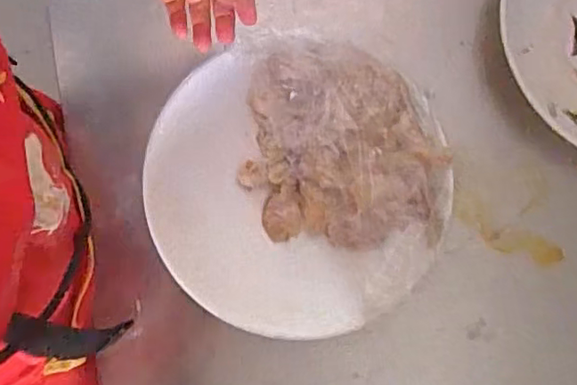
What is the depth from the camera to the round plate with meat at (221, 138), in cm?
50.5
